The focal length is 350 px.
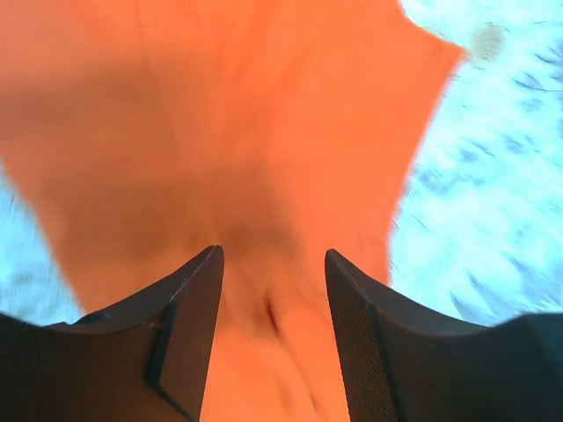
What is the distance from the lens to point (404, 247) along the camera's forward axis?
0.770 feet

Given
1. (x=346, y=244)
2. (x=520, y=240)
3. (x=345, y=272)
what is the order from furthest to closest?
(x=520, y=240)
(x=346, y=244)
(x=345, y=272)

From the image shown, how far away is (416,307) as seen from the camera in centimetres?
8.5

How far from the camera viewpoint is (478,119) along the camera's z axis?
0.221 meters

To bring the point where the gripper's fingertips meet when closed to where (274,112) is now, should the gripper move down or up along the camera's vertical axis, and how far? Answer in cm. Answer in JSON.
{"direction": "up", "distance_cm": 7.4}

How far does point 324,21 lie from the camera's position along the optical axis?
0.184m

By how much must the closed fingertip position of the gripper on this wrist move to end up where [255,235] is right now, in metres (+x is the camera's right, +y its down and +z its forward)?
(-0.010, -0.005, 0.058)

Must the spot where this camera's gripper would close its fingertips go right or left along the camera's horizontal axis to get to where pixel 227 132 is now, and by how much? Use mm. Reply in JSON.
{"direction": "left", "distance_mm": 24}

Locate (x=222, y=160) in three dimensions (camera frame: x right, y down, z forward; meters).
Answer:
(-0.029, -0.030, 0.191)

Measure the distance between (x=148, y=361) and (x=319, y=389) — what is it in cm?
20.8

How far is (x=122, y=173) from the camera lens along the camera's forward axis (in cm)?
18.1

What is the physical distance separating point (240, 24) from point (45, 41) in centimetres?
9.2

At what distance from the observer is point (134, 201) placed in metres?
0.186

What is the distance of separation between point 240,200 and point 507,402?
0.171m

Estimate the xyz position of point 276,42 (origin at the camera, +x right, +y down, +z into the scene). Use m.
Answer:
(0.001, -0.091, 0.181)

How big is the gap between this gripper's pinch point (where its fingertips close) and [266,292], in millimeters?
77

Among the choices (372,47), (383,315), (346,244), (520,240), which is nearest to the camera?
(383,315)

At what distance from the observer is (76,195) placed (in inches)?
7.03

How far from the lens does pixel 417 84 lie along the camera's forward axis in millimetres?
205

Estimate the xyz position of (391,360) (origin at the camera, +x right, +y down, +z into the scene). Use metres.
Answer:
(0.022, 0.027, 0.063)

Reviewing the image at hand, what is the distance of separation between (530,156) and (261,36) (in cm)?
20.3

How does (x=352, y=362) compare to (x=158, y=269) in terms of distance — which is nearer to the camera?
(x=352, y=362)

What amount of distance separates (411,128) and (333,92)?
0.183ft

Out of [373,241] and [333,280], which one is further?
[373,241]

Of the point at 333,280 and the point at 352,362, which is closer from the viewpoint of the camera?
the point at 352,362

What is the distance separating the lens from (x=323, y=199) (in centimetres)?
21.1

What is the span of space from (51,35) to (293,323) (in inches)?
8.13
